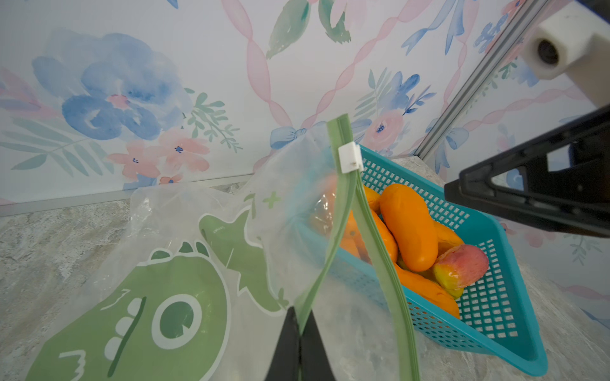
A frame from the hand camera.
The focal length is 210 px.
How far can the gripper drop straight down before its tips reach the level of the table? 221 millimetres
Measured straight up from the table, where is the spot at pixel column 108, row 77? 169 millimetres
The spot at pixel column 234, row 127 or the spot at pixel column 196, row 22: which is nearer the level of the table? The spot at pixel column 234, row 127
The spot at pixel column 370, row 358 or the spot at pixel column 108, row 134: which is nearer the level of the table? The spot at pixel column 370, row 358
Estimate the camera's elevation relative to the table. 321 millimetres
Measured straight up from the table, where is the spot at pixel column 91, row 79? 165 millimetres
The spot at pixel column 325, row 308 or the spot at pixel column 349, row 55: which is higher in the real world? The spot at pixel column 349, row 55
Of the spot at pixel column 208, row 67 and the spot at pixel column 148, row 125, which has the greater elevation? The spot at pixel column 208, row 67
